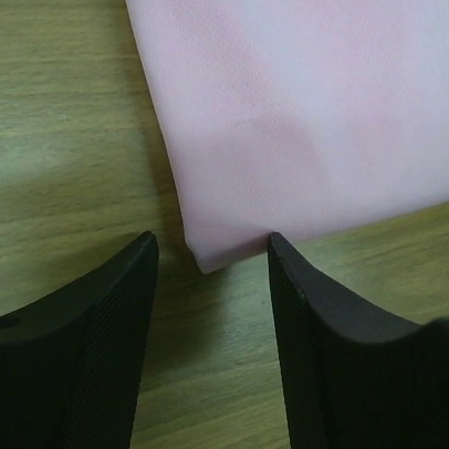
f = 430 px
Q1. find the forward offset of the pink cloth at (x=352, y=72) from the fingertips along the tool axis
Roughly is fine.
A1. 6 centimeters along the approach axis.

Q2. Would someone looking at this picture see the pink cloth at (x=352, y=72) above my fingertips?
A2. Yes.

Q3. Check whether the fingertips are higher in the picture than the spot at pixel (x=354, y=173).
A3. No.

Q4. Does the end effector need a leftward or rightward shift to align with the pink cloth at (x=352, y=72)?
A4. The answer is right.

